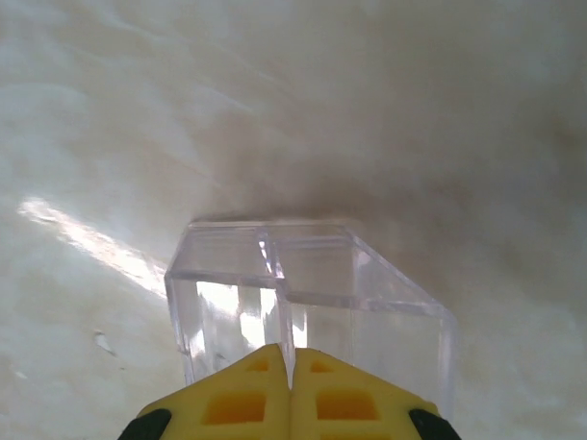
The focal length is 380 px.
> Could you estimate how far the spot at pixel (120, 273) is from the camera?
roughly 14.8 cm
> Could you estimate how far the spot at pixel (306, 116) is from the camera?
roughly 13.2 cm
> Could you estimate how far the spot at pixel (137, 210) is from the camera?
roughly 14.2 cm
